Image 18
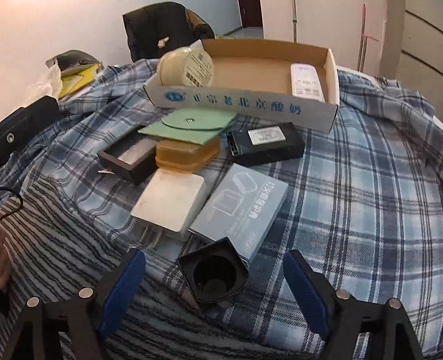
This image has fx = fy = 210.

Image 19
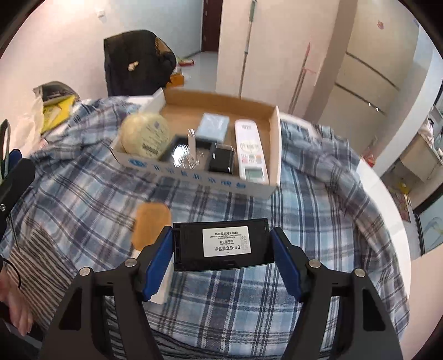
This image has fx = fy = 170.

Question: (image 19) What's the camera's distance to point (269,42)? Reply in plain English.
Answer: Point (269,42) is at a depth of 40.0 inches.

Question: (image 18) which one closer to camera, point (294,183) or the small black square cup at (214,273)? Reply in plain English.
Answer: Between point (294,183) and the small black square cup at (214,273), the one more in the foreground is the small black square cup at (214,273).

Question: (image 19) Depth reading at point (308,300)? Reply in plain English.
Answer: The range from the camera to point (308,300) is 2.0 inches.

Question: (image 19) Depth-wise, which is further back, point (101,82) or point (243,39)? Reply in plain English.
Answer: Between point (101,82) and point (243,39), the more distant from the lens is point (101,82).

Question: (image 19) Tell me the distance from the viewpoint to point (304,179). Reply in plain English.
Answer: The camera is separated from point (304,179) by 10.2 inches.

